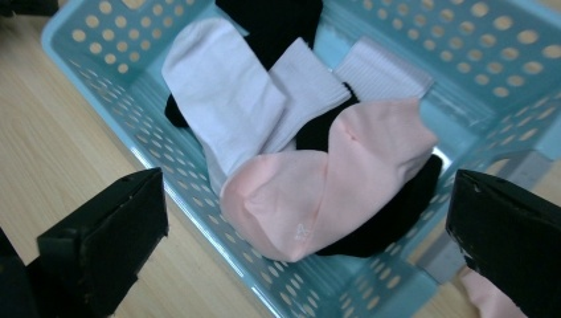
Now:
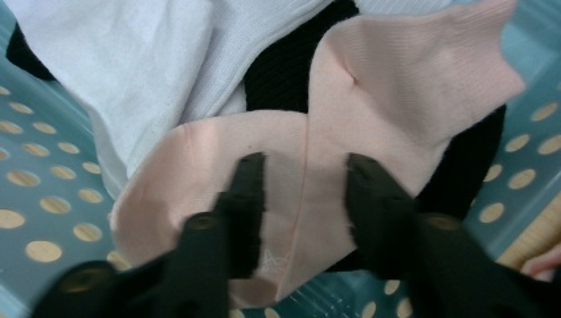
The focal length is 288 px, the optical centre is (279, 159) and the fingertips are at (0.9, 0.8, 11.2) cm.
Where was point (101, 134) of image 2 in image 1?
[211, 158]
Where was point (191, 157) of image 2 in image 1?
[263, 171]
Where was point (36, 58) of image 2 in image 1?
[181, 115]
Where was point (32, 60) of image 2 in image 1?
[178, 115]
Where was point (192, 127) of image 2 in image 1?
[265, 157]
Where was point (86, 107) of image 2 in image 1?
[203, 143]
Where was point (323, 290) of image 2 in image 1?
[332, 275]
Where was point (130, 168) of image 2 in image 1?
[228, 176]
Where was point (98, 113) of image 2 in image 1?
[210, 147]
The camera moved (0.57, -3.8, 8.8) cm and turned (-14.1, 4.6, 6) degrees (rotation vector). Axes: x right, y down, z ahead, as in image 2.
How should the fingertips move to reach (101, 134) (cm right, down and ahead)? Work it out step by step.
Same point in image 1: (211, 158)
Lens distortion: small
With the camera's turn undone = (211, 158) rotated by (14.1, -4.6, -6) degrees = (180, 94)
Parallax in x = 180 − 101 = 79 px
Pixels from centre = 180 − 279 = -99 px
Depth = (focal length × move right − pixels from centre × move ahead) ÷ parallax = (288 × 0.57 − (-99) × 8.8) ÷ 79 = (164.16 − (-871.2)) ÷ 79 = 1035.36 ÷ 79 = 13.1 cm
Right of the camera = (x − centre x) × depth ÷ focal length = (101 − 279) × 13.1 ÷ 288 = -8.1 cm
Down from the camera = (y − centre y) × depth ÷ focal length = (134 − 159) × 13.1 ÷ 288 = -1.1 cm
Offset = (right, down, depth) − fingertips = (-8.1, -1.1, 13.1) − (0.9, 0.8, 11.2) = (-9.0, -1.9, 1.9) cm
Between the fingers? no
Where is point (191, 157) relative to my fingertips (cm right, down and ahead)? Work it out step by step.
Same point in image 1: (263, 171)
Lens distortion: small
With the camera's turn undone = (263, 171) rotated by (14.1, -4.6, -6) degrees = (237, 102)
Parallax in y = 102 − 157 = -55 px
Pixels from centre = 102 − 159 = -57 px
Depth = (focal length × move down − pixels from centre × move ahead) ÷ parallax = (288 × (-3.8) − (-57) × 8.8) ÷ (-55) = (-1094.4 − (-501.6)) ÷ (-55) = -592.8 ÷ (-55) = 10.8 cm
Right of the camera = (x − centre x) × depth ÷ focal length = (191 − 279) × 10.8 ÷ 288 = -3.3 cm
Down from the camera = (y − centre y) × depth ÷ focal length = (157 − 159) × 10.8 ÷ 288 = -0.1 cm
Offset = (right, down, depth) − fingertips = (-3.3, -0.1, 10.8) − (0.9, 0.8, 11.2) = (-4.2, -0.9, -0.4) cm
Between the fingers? maybe
